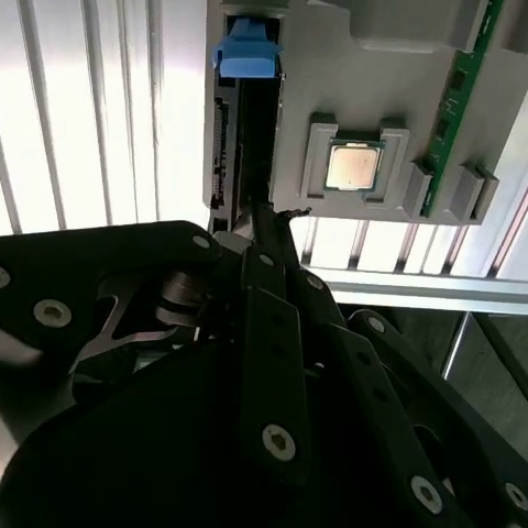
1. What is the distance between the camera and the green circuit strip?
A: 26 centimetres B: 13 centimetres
A
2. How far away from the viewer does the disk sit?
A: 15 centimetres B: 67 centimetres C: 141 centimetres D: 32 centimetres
A
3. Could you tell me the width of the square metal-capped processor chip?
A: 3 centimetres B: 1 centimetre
A
